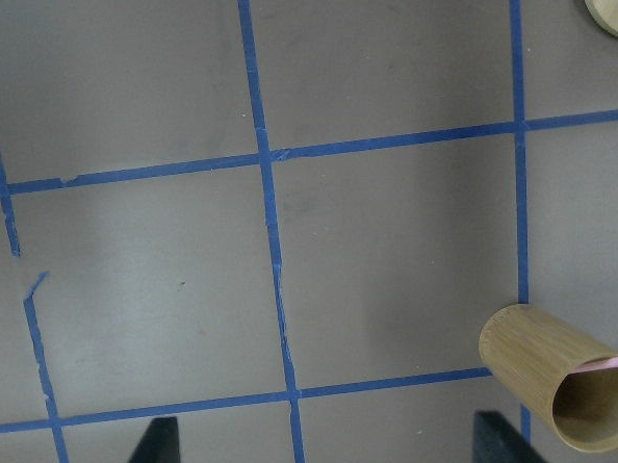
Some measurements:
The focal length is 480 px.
(1) The gripper tips — how far from the tan wooden cup at pixel (533, 351)? Round it.
Solution: 31 cm
